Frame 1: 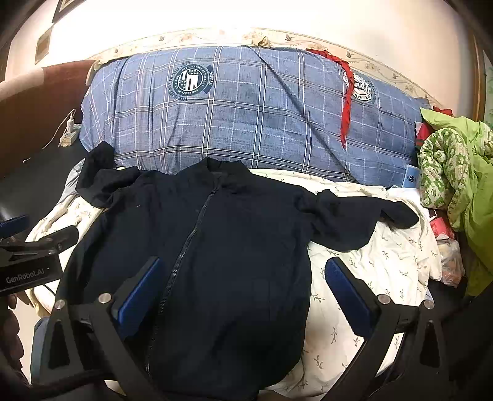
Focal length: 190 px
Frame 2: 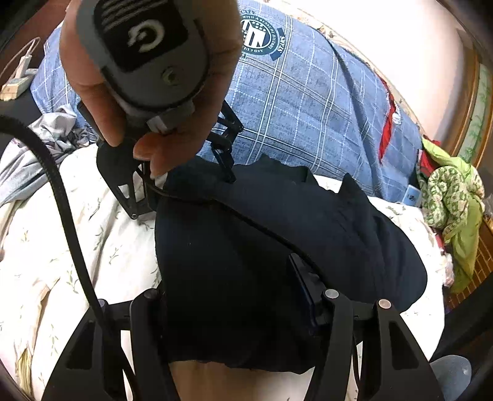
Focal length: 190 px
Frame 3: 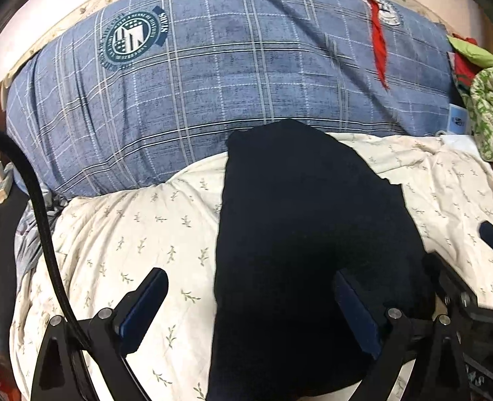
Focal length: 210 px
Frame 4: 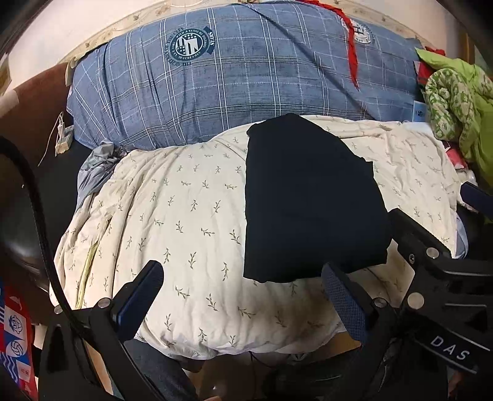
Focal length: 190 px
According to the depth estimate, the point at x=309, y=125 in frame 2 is 0.401 metres from the camera.
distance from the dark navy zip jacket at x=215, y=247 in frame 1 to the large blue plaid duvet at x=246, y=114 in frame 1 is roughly 0.414 metres
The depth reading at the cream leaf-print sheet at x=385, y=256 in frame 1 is 0.326 metres.
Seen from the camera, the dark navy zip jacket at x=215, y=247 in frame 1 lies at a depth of 0.325 metres.
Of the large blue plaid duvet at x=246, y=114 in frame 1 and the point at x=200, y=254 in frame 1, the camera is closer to the point at x=200, y=254 in frame 1.
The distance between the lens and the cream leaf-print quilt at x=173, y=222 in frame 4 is 0.328 metres.
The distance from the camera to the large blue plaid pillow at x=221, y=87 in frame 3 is 0.332 metres.
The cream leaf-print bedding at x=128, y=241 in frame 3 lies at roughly 0.280 metres from the camera.
